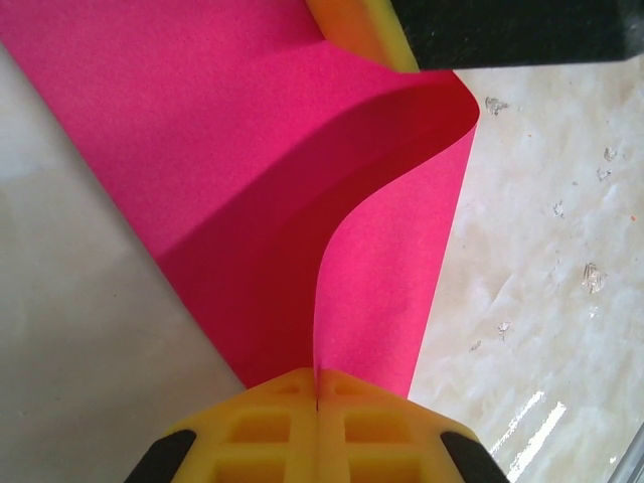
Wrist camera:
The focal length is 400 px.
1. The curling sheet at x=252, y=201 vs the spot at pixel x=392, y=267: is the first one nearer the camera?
yep
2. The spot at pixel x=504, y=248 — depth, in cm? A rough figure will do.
15
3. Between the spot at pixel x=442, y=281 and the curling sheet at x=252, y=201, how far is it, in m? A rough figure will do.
0.07
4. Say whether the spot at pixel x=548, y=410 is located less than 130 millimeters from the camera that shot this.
nope
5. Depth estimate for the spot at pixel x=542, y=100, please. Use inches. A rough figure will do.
6
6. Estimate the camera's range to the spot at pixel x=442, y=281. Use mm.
130
